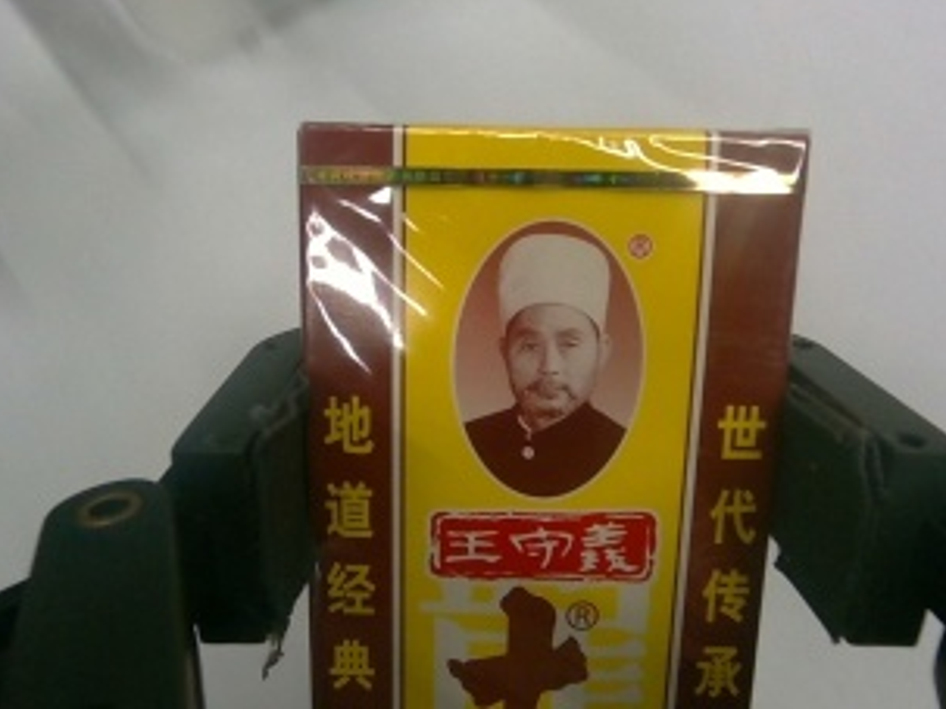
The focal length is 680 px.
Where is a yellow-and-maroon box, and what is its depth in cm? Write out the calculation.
Pixel: (551, 267)
Edge pixels: (310, 416), (778, 416)
Size in the image = 778 - 310 = 468 px
True size: about 5.6 cm
Distance = focal length * true size / size in the image = 680 * 5.6 / 468 = 8.1 cm
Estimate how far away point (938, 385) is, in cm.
19.7
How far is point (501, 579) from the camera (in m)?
0.083
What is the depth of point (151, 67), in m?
0.254
